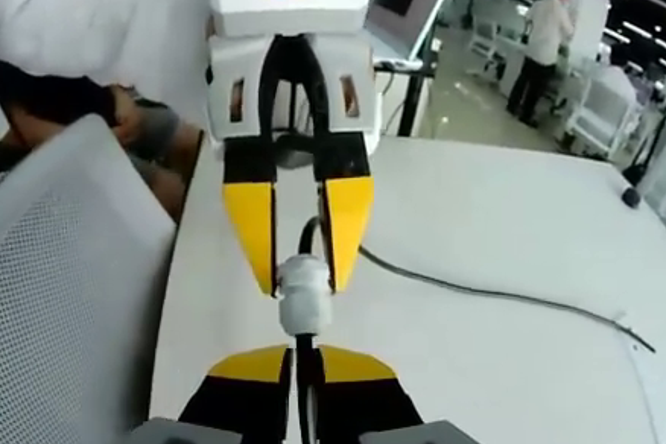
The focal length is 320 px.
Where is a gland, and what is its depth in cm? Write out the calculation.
Position in the image: (303, 286)
Edge pixels: (277, 295), (330, 295)
Size in the image = 330 - 277 = 53 px
Real size ≈ 2.2 cm
Depth = focal length × real size / size in the image = 320 × 2.2 / 53 = 13.3 cm
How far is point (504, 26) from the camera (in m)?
3.540
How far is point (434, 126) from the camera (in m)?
2.424
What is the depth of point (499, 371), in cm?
23.3
